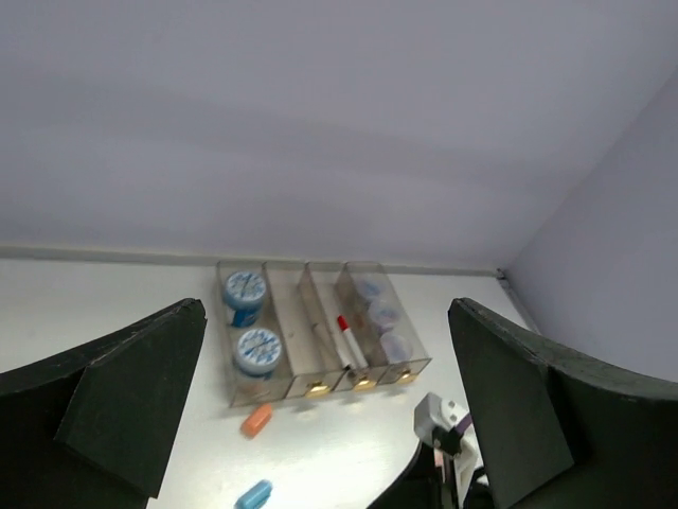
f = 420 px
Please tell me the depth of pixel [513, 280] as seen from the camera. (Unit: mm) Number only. 1047
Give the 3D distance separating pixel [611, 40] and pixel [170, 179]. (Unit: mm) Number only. 737
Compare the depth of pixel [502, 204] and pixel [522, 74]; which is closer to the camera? pixel [522, 74]
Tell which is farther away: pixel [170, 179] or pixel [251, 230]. pixel [251, 230]
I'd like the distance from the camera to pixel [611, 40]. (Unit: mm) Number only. 661
